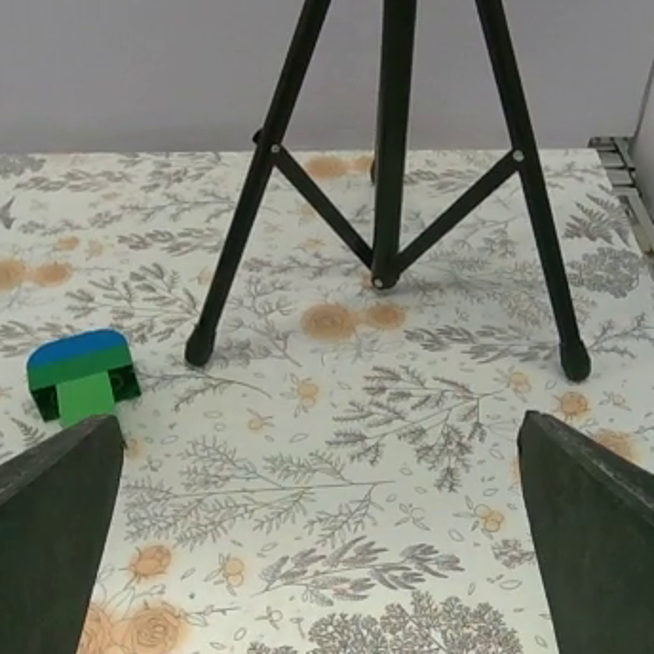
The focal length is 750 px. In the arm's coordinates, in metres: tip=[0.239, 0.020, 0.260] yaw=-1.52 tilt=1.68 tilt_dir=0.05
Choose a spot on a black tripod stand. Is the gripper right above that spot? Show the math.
Black tripod stand: pixel (386, 99)
Where the gripper would land: below the picture
Error right in the picture: about 0.033 m
Error up in the picture: about 0.323 m
Picture right, in the arm's axes = (cos(yaw), sin(yaw)) = (cos(-1.52), sin(-1.52)) = (0.051, -0.999)
Picture up, in the arm's axes = (-sin(yaw), cos(yaw)) = (0.999, 0.051)
Move = error right * picture right + error up * picture up = 0.033 * (0.051, -0.999) + 0.323 * (0.999, 0.051) = (0.324, -0.016) m
Target = tip + move = (0.239, 0.020) + (0.324, -0.016) = (0.563, 0.004) m
Distance to move = sqrt(0.324^2 + (-0.016)^2) = 0.324 m
Lined up (within 0.02 m)? 0.324 >= 0.02, so no
